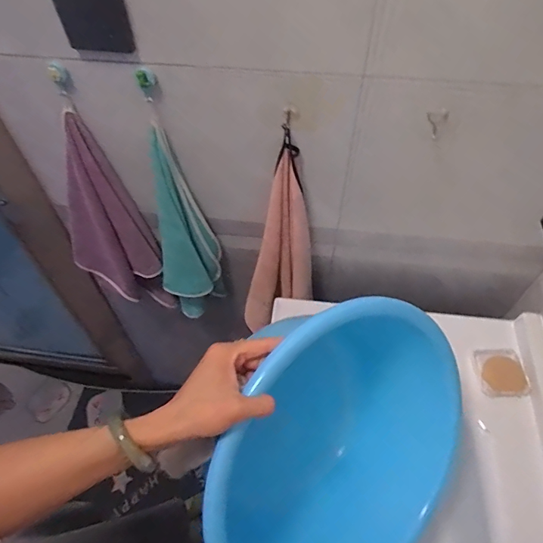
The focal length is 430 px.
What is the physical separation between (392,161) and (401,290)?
322 mm

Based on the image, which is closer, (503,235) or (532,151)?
(532,151)

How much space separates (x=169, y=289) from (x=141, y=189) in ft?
0.710

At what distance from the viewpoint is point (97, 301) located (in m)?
1.582

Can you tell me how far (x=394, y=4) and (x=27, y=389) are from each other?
1789 millimetres

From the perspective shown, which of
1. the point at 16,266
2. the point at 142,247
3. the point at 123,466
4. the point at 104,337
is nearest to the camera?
the point at 123,466

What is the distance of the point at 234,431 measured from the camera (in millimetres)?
402

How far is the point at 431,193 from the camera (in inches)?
28.71

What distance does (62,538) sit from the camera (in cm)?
70.9

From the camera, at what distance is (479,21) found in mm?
532

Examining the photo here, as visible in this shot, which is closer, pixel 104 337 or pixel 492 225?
pixel 492 225

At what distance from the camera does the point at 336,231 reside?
81.6cm

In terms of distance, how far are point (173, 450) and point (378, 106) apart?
0.518m

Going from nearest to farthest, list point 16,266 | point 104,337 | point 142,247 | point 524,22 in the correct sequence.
point 524,22 < point 142,247 < point 16,266 < point 104,337

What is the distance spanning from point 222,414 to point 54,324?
145.8cm

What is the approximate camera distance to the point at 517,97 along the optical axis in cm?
60.6

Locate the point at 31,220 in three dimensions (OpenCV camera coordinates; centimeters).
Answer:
(-70.8, -15.0, 127.1)

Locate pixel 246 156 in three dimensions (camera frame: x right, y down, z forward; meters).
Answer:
(-0.044, -0.205, 0.773)

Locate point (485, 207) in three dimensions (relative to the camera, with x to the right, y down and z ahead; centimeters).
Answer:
(36.3, -10.9, 73.2)

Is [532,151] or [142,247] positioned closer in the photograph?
[532,151]

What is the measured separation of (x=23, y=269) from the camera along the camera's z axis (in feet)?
4.721

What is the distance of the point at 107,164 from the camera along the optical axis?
2.565ft

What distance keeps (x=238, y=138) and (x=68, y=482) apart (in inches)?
22.27
